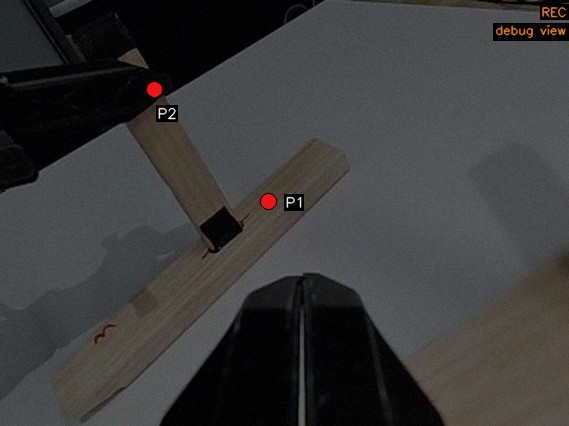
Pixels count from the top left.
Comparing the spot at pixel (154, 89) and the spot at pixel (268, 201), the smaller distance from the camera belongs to the spot at pixel (154, 89).
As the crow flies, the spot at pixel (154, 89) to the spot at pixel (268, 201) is 4.2 inches.
